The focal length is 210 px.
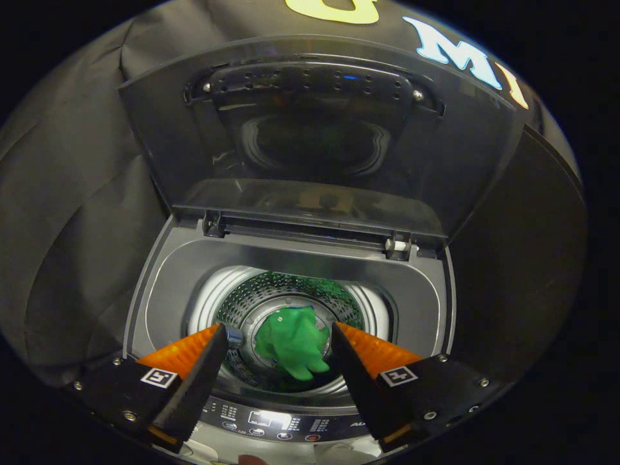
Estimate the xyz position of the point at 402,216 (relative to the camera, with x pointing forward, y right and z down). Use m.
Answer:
(0.207, 0.098, -0.020)

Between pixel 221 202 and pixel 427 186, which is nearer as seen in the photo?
pixel 427 186

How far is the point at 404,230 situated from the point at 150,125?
0.291 metres

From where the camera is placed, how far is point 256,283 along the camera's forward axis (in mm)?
267

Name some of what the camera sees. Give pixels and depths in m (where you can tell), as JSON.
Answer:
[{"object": "washer", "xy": [155, 290], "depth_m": 0.197}, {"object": "drum", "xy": [252, 294]}, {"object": "green cloth", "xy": [294, 345]}, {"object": "lid", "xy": [316, 129], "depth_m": 0.143}, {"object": "control panel", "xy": [268, 423]}]

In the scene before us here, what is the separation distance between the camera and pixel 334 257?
231mm

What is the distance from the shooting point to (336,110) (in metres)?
0.127

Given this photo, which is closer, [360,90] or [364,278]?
[360,90]

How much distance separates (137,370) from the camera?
1.90 inches

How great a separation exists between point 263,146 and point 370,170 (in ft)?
0.305

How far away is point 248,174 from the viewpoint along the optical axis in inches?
7.37

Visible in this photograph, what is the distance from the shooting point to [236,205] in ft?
0.745

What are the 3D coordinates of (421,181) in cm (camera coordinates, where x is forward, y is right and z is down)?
(17.0, 10.3, -5.4)

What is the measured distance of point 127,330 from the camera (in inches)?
5.96

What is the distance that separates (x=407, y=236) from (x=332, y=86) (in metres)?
0.187

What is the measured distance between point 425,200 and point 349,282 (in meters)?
0.150

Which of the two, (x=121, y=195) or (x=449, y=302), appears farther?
(x=121, y=195)

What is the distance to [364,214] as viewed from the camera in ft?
0.700
